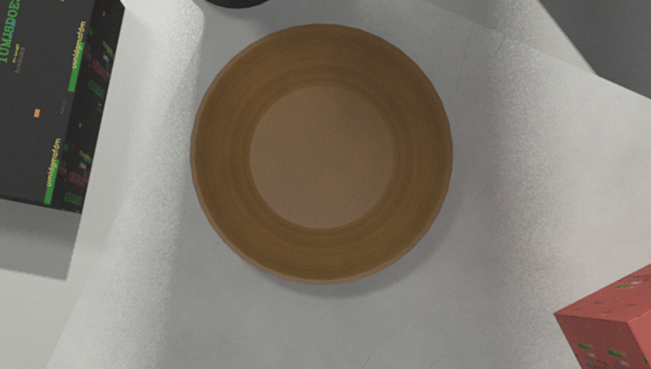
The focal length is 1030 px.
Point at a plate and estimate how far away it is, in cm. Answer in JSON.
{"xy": [321, 154], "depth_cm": 63.7}
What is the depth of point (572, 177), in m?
0.641
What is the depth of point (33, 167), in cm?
56.6
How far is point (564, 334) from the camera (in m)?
0.628
